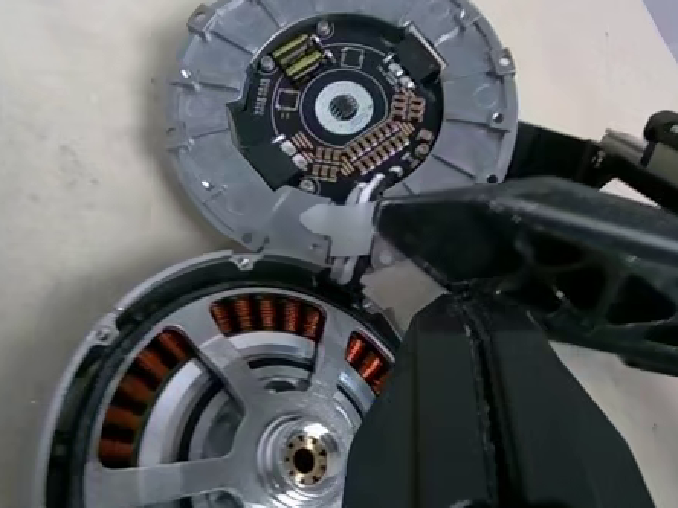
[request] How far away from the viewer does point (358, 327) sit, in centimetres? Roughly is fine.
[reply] ~15 centimetres
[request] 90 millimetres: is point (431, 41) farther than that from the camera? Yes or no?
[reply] yes
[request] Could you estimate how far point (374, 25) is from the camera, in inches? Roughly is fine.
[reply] ~7 inches
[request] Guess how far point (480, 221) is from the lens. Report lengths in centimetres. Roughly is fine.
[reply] ~9 centimetres
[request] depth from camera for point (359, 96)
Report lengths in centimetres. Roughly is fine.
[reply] ~17 centimetres
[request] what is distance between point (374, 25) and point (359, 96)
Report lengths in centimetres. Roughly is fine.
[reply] ~2 centimetres
